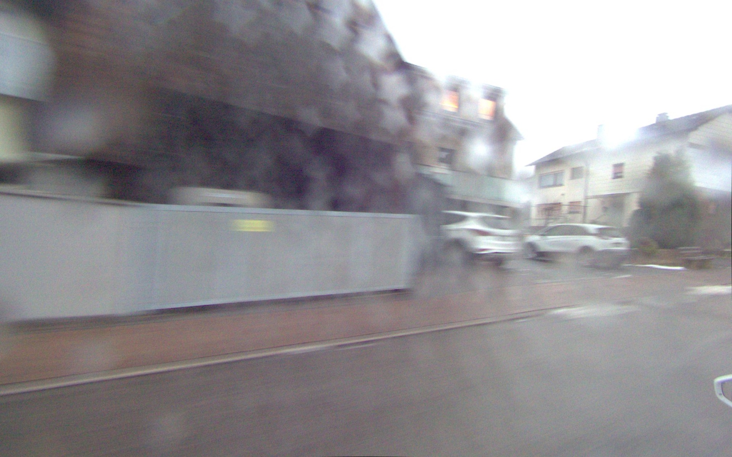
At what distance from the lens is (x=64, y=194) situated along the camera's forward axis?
212 inches

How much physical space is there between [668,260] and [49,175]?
20.3 m

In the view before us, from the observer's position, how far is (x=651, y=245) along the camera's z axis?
15943mm

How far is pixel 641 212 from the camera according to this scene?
1682 centimetres

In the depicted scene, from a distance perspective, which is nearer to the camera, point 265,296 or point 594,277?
point 265,296

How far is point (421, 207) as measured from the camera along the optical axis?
30.2 feet

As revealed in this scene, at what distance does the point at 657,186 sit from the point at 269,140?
16.9 metres

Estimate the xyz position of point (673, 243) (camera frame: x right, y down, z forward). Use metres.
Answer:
(14.00, 0.55, 17.26)

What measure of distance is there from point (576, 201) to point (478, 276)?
80.5ft

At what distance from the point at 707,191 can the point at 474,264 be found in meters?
20.6

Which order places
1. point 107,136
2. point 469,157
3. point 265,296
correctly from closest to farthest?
point 107,136 → point 265,296 → point 469,157

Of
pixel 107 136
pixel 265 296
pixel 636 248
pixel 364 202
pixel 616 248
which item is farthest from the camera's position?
pixel 636 248

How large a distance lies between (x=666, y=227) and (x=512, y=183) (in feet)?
21.7

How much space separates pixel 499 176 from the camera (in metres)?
19.9

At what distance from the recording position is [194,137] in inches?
424

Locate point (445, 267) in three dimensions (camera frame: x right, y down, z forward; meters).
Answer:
(2.19, 1.00, 10.69)

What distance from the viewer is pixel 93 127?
557cm

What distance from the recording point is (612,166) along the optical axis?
26892 millimetres

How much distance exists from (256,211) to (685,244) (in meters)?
19.5

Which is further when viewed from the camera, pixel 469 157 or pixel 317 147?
pixel 469 157

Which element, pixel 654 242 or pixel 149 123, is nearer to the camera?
pixel 149 123

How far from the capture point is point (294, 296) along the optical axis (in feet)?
23.8

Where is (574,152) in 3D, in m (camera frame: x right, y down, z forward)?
(16.62, -6.10, 30.35)
